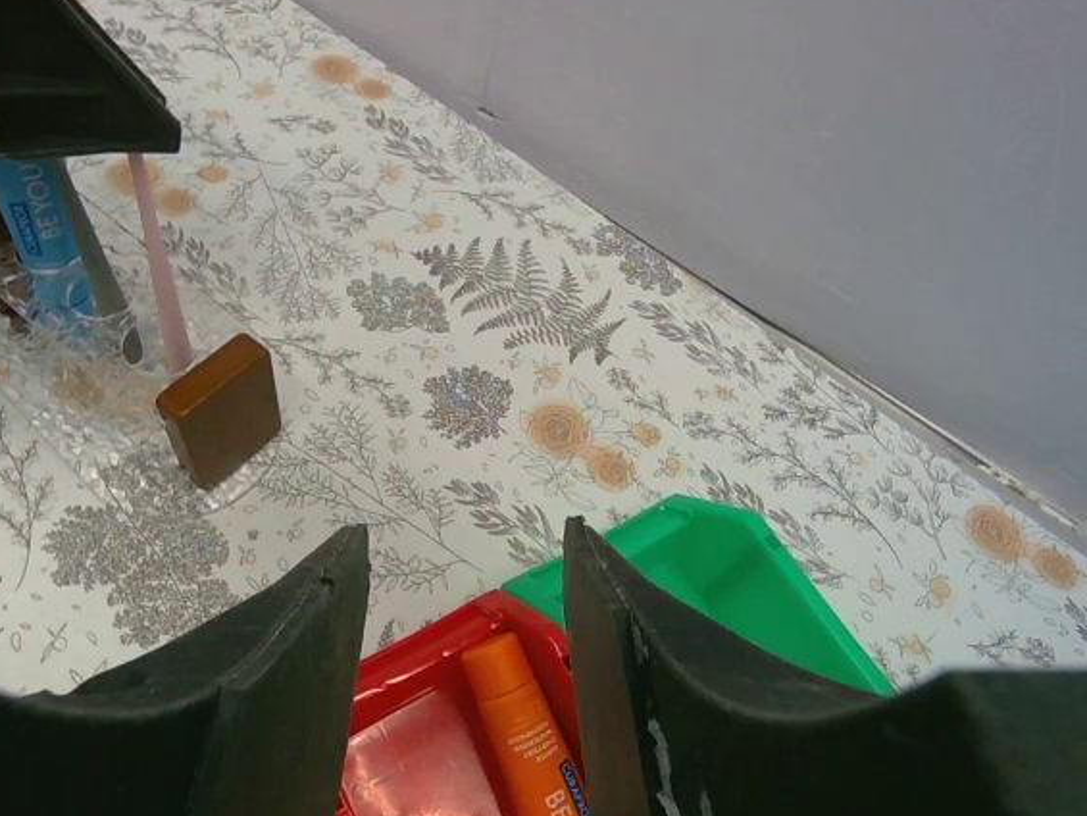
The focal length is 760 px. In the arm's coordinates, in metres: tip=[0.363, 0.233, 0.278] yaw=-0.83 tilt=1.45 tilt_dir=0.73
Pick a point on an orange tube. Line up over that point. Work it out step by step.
Orange tube: pixel (530, 745)
Going straight down, the gripper lands at: (403, 772)
Error right in the image ≈ 0.054 m
Error up in the image ≈ 0.006 m
Image right, in the arm's axes = (cos(yaw), sin(yaw)) = (cos(-0.83), sin(-0.83)) = (0.675, -0.738)
Image up, in the arm's axes = (-sin(yaw), cos(yaw)) = (0.738, 0.675)
Move = error right × image right + error up × image up = 0.054 × (0.675, -0.738) + 0.006 × (0.738, 0.675) = (0.041, -0.036) m
Target = tip + move = (0.363, 0.233) + (0.041, -0.036) = (0.404, 0.197) m
Length of the move = √(0.041² + (-0.036)²) = 0.055 m
Lined up already (within 0.02 m)? 0.055 ≥ 0.02, so no
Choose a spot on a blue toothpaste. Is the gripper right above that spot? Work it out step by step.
Blue toothpaste: pixel (24, 187)
Going straight down, the gripper lands at: (403, 772)
Error right in the image ≈ -0.205 m
Error up in the image ≈ 0.240 m
Image right, in the arm's axes = (cos(yaw), sin(yaw)) = (cos(-0.83), sin(-0.83)) = (0.675, -0.738)
Image up, in the arm's axes = (-sin(yaw), cos(yaw)) = (0.738, 0.675)
Move = error right × image right + error up × image up = -0.205 × (0.675, -0.738) + 0.240 × (0.738, 0.675) = (0.039, 0.313) m
Target = tip + move = (0.363, 0.233) + (0.039, 0.313) = (0.402, 0.546) m
Length of the move = √(0.039² + 0.313²) = 0.315 m
Lined up (within 0.02 m)? 0.315 ≥ 0.02, so no
